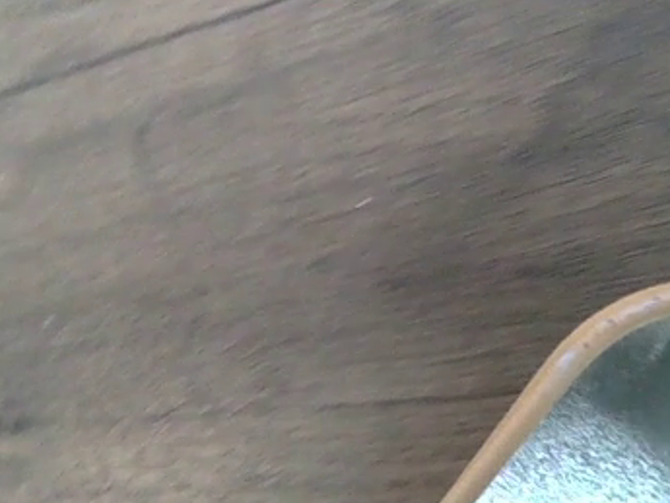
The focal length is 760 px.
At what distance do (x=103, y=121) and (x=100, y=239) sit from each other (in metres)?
0.03

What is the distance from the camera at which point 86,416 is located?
156 mm

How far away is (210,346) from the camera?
0.487 ft

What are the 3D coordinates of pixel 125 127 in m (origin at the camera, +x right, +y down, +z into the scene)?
(-0.044, -0.026, 0.161)

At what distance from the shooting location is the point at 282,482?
0.461 ft

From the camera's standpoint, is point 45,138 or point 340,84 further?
point 45,138

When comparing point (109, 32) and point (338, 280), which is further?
point (109, 32)

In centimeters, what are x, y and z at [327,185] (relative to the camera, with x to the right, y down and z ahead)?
(-0.2, -1.2, 14.5)

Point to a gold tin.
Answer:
[620,327]

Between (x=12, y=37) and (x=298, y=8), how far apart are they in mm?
70

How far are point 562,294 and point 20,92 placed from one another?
125mm

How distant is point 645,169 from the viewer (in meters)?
0.13

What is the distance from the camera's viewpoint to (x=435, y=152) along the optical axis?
0.14 m

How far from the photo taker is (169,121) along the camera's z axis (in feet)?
0.52

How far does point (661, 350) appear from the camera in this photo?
0.12 metres

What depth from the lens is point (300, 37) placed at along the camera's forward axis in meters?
0.15
